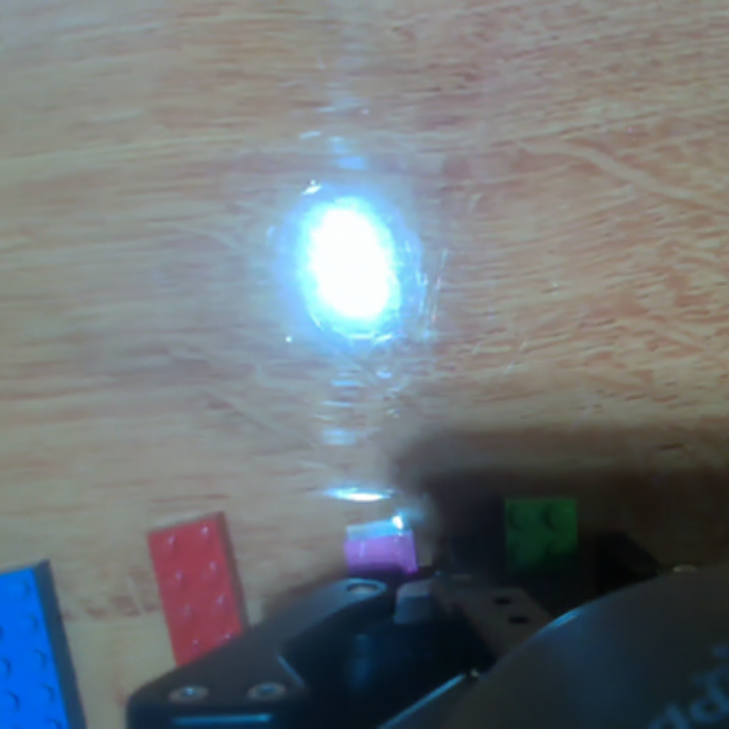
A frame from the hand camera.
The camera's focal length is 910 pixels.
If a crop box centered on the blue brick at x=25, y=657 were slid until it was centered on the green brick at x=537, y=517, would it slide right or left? Right
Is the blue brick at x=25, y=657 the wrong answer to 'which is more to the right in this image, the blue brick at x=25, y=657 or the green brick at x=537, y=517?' Yes
